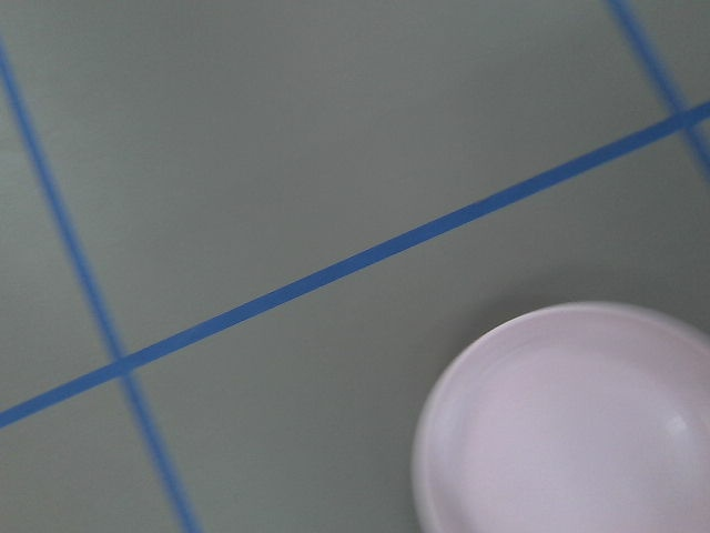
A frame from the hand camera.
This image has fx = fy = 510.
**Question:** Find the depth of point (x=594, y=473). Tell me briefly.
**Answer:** Point (x=594, y=473) has a depth from the camera of 0.31 meters.

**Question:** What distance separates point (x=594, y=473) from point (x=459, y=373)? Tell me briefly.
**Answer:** The actual distance between point (x=594, y=473) and point (x=459, y=373) is close to 0.10 meters.

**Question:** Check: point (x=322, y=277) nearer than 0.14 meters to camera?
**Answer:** No.

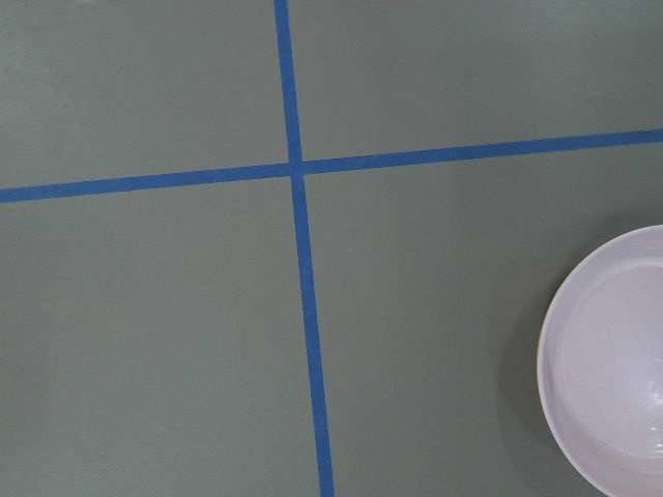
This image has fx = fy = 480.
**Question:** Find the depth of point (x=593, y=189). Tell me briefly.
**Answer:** Point (x=593, y=189) has a depth from the camera of 0.37 meters.

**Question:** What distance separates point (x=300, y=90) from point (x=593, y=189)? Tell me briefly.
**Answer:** The actual distance between point (x=300, y=90) and point (x=593, y=189) is close to 0.23 meters.

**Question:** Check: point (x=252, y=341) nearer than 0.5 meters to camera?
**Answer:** Yes.

